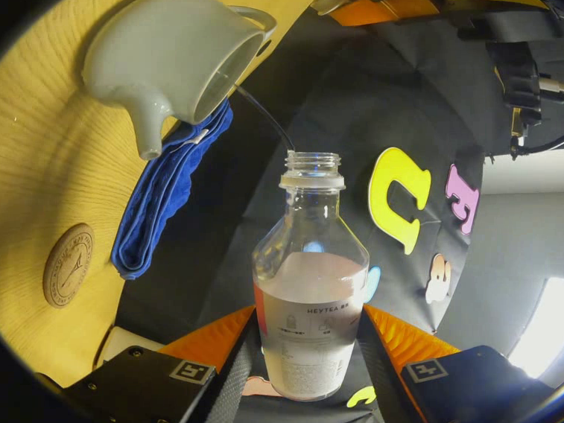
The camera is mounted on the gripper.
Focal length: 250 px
- which is nearer, the surface at 269,327 or the surface at 244,110
- the surface at 269,327
- how much further is the surface at 480,246 than the surface at 115,215 from the cam
No need to be exact.
- 1086 millimetres
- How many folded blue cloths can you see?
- There is one folded blue cloth.
- Along the viewing direction, how far away is the surface at 163,304? No need to be exact.
- 438 millimetres
- Quick one: depth of the teapot near 172,53? No need to be exact.
- 53 millimetres
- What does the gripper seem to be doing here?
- Holding a clear bottle upright
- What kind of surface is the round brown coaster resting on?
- A light wooden tabletop
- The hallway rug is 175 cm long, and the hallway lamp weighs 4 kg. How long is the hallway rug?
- The hallway rug is 175 cm long.
